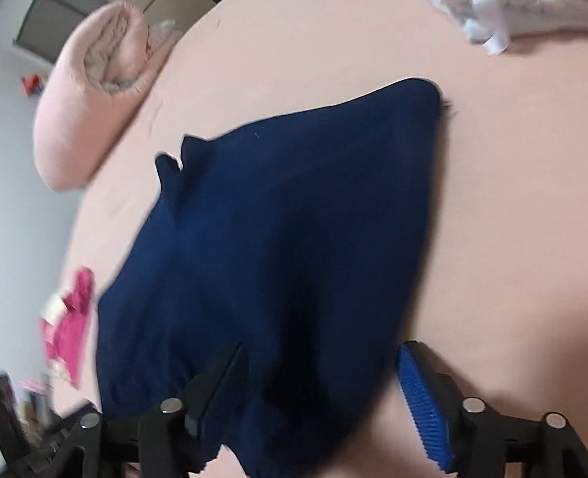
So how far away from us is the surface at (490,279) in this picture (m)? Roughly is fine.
Around 0.12 m

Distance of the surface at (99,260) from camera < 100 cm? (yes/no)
Yes

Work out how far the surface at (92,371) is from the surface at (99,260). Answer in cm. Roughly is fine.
Around 23 cm

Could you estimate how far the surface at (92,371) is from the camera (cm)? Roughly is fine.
Around 42 cm

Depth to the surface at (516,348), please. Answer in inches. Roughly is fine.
Around 4 in

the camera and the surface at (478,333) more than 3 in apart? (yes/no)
Yes

